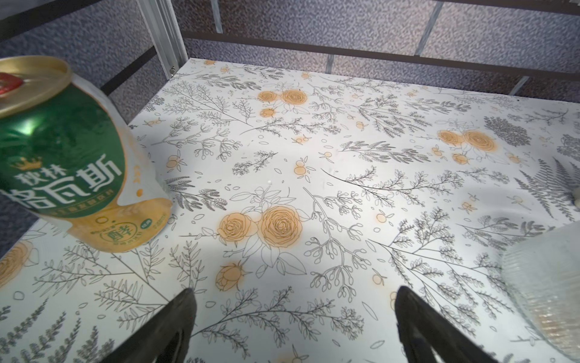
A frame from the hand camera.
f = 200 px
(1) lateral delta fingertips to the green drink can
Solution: left: 108 mm
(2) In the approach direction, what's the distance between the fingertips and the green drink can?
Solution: approx. 31 mm
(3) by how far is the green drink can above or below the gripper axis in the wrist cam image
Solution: up: 46 mm
